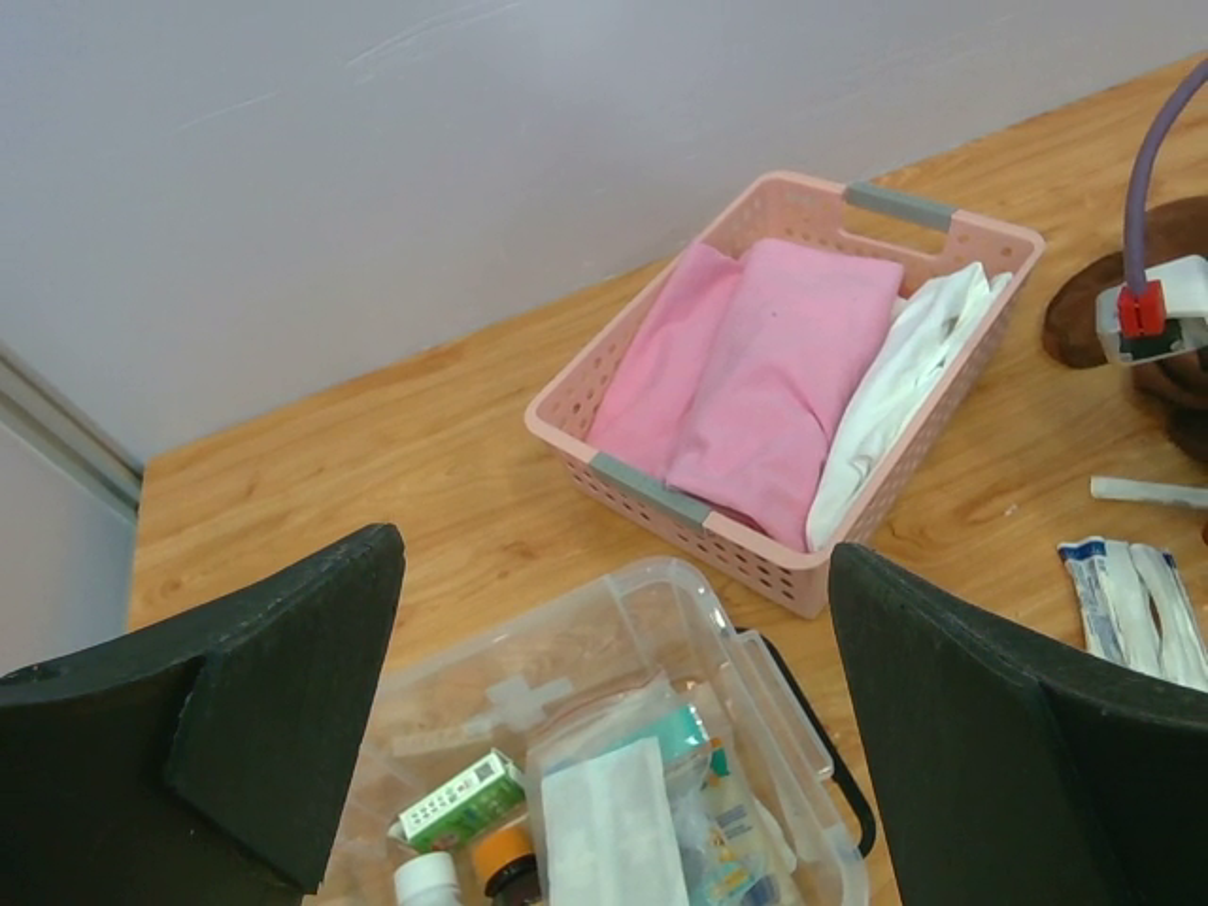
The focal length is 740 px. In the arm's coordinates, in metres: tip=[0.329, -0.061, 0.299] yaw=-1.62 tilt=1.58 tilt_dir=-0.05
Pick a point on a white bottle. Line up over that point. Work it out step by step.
White bottle: pixel (438, 872)
Where the gripper would land: (726, 836)
Error right in the picture ≈ -0.140 m
Error up in the picture ≈ -0.007 m
Picture right, in the arm's axes = (cos(yaw), sin(yaw)) = (cos(-1.62), sin(-1.62)) = (-0.049, -0.999)
Picture up, in the arm's axes = (-sin(yaw), cos(yaw)) = (0.999, -0.049)
Move = error right × picture right + error up × picture up = -0.140 × (-0.049, -0.999) + (-0.007) × (0.999, -0.049) = (0.000, 0.140) m
Target = tip + move = (0.329, -0.061) + (0.000, 0.140) = (0.329, 0.079) m
Distance to move = √(0.000² + 0.140²) = 0.140 m
Lined up before the move (within 0.02 m)? 0.140 ≥ 0.02, so no
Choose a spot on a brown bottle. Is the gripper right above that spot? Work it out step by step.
Brown bottle: pixel (504, 859)
Where the gripper would land: (726, 836)
Error right in the picture ≈ -0.107 m
Error up in the picture ≈ -0.002 m
Picture right, in the arm's axes = (cos(yaw), sin(yaw)) = (cos(-1.62), sin(-1.62)) = (-0.049, -0.999)
Picture up, in the arm's axes = (-sin(yaw), cos(yaw)) = (0.999, -0.049)
Move = error right × picture right + error up × picture up = -0.107 × (-0.049, -0.999) + (-0.002) × (0.999, -0.049) = (0.003, 0.107) m
Target = tip + move = (0.329, -0.061) + (0.003, 0.107) = (0.332, 0.046) m
Distance to move = √(0.003² + 0.107²) = 0.107 m
Lined up (within 0.02 m)? 0.107 ≥ 0.02, so no
